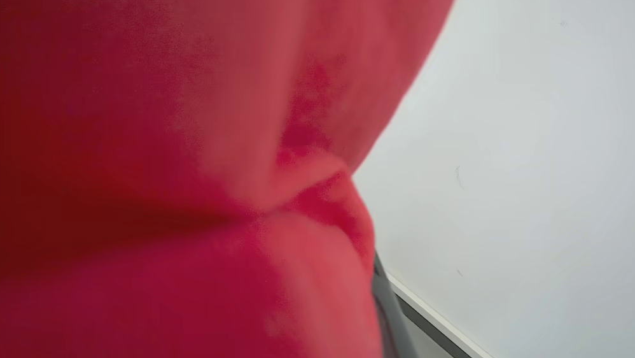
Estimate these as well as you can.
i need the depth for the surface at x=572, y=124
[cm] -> approximately 33.7 centimetres
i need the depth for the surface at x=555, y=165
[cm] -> approximately 35.0 centimetres
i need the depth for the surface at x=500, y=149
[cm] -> approximately 38.2 centimetres
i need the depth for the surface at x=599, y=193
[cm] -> approximately 32.8 centimetres
